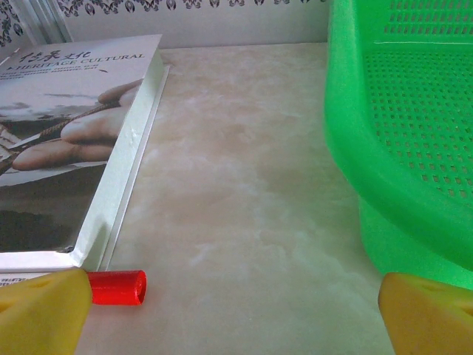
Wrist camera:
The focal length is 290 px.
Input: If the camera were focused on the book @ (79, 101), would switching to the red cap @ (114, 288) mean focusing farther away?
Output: no
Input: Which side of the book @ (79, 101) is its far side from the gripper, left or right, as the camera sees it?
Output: left
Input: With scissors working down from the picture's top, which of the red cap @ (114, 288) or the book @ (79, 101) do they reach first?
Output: the book
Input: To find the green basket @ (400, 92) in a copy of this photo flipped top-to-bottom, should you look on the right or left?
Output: right
